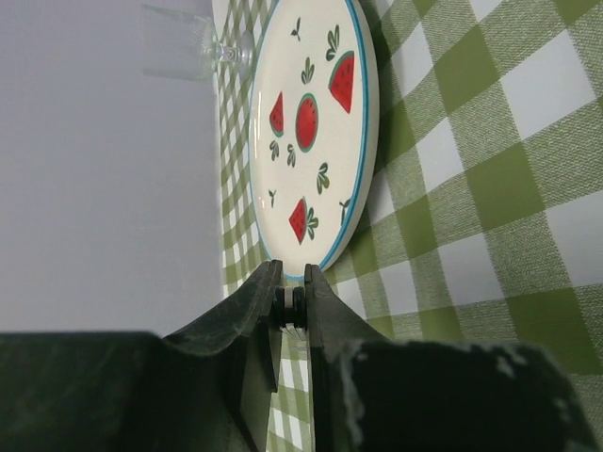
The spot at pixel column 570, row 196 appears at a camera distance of 10.9 centimeters.
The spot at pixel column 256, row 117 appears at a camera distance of 34.5 centimeters.
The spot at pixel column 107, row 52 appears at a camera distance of 56.8 centimeters.
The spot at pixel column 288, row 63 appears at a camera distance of 29.0 centimeters.
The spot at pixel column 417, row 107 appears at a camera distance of 16.9 centimeters.
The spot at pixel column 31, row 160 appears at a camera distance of 48.1 centimeters.
